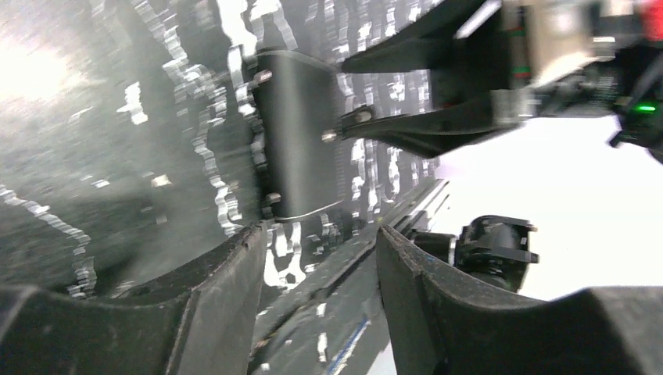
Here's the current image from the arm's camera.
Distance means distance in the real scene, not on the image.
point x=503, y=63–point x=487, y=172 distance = 20 in
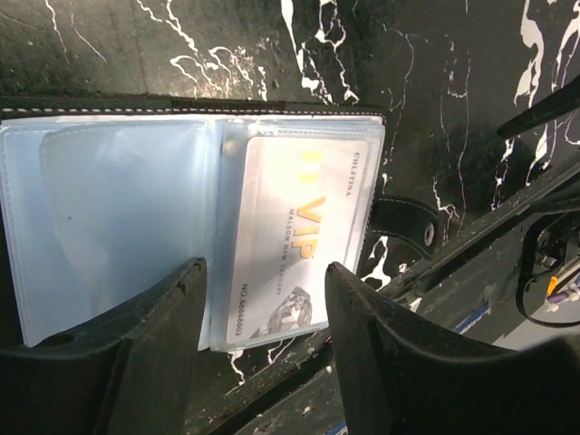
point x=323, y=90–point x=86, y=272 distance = 4 in
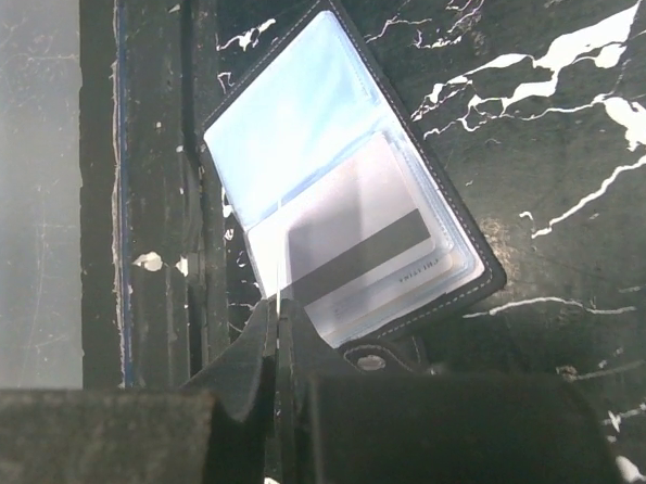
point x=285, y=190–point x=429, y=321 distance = 4 in
